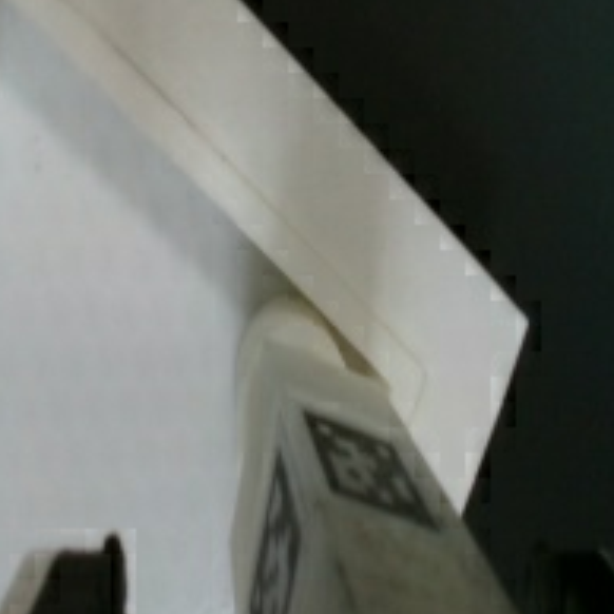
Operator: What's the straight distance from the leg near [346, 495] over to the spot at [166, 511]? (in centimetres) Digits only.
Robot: 9.3
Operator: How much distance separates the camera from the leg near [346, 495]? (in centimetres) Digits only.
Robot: 7.7
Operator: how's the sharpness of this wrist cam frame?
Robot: soft, with blocky compression artifacts
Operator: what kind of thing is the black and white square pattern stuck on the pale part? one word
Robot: marker
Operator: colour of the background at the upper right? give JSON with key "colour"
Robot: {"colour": "black"}
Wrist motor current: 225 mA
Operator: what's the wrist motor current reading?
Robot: The wrist motor current reads 225 mA.
